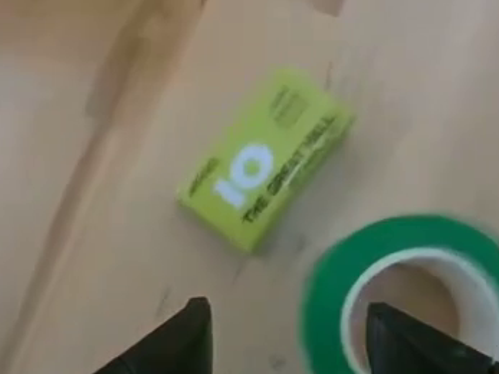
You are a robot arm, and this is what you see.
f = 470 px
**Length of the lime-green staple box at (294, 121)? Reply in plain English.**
Estimated 54 mm.

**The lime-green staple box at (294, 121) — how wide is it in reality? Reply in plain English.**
Close to 29 mm.

